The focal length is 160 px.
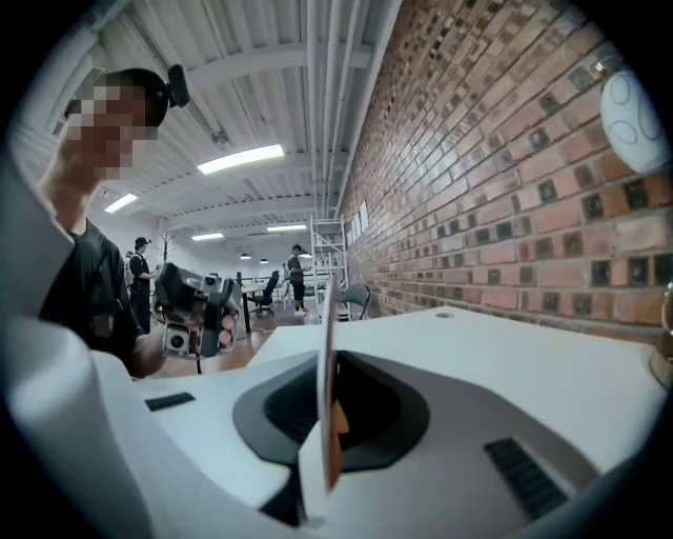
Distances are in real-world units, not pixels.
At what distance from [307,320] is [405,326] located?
9.813ft

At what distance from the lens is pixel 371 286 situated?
154.9 centimetres

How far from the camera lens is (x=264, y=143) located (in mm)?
2006

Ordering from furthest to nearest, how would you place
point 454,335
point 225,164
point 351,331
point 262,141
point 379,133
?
point 262,141 → point 225,164 → point 379,133 → point 351,331 → point 454,335

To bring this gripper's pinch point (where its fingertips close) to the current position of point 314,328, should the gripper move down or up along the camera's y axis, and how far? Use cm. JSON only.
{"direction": "down", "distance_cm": 12.7}

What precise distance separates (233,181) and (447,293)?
396.6 centimetres

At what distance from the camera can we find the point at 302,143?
7.060 feet

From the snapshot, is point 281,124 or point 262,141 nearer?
point 281,124

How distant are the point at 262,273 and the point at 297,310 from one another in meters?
1.846

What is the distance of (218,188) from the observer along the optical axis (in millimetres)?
2925

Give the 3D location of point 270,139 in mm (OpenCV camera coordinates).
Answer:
(-995, -1967, 1950)

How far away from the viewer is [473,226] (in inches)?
16.09

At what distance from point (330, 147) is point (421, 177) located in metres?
1.824

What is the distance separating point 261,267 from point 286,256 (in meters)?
0.870

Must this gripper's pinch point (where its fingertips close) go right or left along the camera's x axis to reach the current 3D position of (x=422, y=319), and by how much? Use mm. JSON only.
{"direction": "right", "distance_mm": 263}

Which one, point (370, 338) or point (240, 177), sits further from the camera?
point (240, 177)

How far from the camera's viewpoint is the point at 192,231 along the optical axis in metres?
4.119

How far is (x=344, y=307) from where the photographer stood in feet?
9.539

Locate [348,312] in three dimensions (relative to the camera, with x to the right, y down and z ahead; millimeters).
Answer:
(237, 817, 2842)

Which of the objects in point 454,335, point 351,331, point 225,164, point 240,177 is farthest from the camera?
point 240,177

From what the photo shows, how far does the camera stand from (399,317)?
0.473 metres

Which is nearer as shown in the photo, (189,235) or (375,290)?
(375,290)

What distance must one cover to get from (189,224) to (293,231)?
10.723ft

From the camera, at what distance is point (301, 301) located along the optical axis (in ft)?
11.530

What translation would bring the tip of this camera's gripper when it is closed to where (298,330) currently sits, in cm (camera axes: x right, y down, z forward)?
(-10.3, 12.9, 33.4)

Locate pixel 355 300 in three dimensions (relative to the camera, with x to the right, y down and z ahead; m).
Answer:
(0.189, 0.308, 1.456)

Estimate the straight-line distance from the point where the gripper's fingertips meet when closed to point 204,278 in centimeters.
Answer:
24.3
